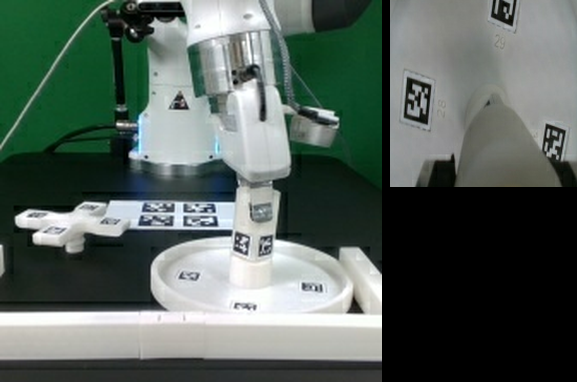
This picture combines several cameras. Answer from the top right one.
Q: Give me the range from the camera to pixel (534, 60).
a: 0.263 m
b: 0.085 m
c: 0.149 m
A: c
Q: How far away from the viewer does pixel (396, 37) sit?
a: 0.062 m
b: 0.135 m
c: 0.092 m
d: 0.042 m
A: b
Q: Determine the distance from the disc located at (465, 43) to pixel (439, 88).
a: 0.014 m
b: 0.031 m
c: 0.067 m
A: b
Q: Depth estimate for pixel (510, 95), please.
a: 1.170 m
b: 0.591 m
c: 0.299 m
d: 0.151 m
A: d
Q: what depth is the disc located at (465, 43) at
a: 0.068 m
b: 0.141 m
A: b
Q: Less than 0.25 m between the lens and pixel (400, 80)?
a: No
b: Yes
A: b
